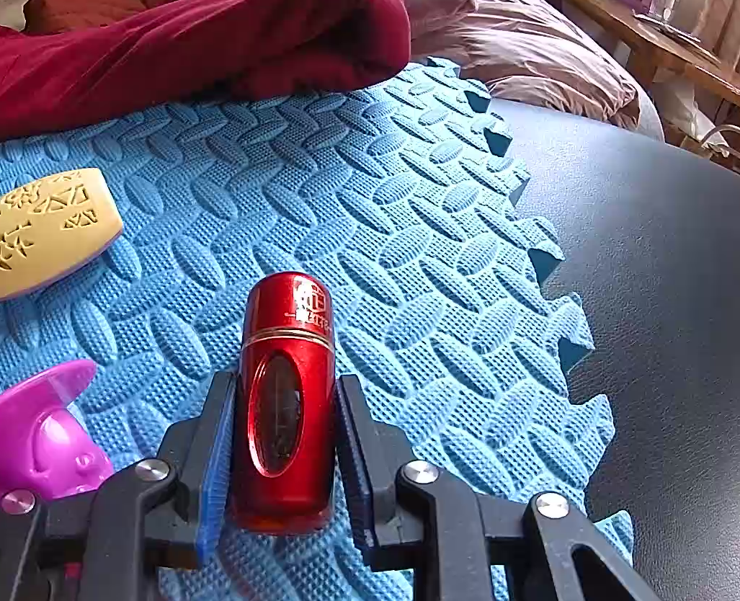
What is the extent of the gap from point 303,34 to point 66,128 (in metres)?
0.14

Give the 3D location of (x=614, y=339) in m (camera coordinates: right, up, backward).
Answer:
(0.108, -0.018, -0.172)

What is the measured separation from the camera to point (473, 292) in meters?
0.17

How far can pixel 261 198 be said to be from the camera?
0.17m

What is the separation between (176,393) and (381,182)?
0.13 m

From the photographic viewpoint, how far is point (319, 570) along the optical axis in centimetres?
10.0

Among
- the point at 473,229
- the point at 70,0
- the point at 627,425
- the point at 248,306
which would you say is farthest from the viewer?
the point at 70,0

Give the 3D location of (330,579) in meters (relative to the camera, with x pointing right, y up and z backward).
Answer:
(-0.007, -0.073, -0.100)

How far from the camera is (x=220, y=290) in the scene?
0.478 ft

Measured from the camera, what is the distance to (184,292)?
0.14 meters

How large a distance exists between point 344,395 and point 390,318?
0.05 metres

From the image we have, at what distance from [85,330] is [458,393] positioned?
12.5 cm

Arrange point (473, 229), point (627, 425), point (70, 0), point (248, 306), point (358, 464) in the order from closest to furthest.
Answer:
1. point (358, 464)
2. point (248, 306)
3. point (627, 425)
4. point (473, 229)
5. point (70, 0)

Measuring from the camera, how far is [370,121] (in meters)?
0.23

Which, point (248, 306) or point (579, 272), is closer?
point (248, 306)

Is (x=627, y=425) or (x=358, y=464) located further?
(x=627, y=425)

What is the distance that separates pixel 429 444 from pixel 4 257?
0.15 metres

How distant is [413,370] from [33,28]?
0.52 m

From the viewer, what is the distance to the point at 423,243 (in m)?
0.18

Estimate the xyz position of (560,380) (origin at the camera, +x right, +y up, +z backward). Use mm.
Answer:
(70, -29, -149)

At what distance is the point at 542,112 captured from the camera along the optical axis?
312 millimetres

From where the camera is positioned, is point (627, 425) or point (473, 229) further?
point (473, 229)

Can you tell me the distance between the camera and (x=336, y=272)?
0.16m
